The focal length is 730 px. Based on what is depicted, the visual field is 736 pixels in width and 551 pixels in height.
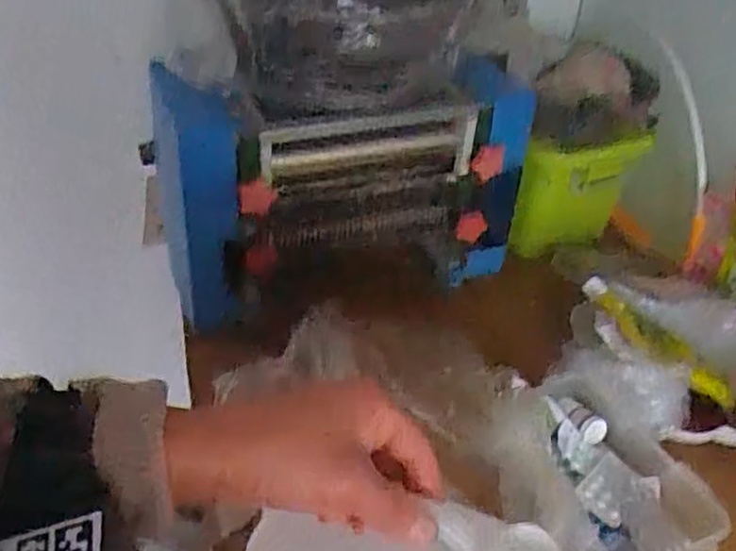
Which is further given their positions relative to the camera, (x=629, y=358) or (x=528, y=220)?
(x=528, y=220)

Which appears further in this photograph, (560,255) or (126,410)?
(560,255)

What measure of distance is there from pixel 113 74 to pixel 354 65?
28.3 cm

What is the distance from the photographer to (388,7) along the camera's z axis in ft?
2.055

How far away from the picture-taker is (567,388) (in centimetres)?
70.6

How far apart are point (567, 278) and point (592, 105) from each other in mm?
261

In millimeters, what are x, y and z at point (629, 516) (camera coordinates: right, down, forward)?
(224, 206, 623)

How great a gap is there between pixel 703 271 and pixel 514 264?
0.243 metres

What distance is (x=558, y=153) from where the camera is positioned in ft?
2.849

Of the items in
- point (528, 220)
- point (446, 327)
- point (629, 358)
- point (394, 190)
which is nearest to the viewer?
point (629, 358)

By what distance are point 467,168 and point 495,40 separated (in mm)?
130

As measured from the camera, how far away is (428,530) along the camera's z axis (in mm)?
341

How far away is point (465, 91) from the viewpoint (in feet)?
2.270

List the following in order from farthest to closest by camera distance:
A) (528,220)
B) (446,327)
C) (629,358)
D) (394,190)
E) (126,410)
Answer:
(446,327), (528,220), (394,190), (629,358), (126,410)

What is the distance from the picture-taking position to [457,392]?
0.659 meters

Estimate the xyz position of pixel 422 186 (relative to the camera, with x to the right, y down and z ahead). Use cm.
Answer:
(5.8, -9.5, 77.7)

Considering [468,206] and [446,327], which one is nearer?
[468,206]

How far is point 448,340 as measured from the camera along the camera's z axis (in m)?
1.101

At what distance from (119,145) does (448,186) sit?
1.274 feet

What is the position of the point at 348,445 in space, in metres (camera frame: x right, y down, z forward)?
(-0.009, 0.077, 0.329)

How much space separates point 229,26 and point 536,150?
38.9cm

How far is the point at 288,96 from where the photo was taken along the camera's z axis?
2.231 feet

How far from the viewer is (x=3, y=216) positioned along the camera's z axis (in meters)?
0.870
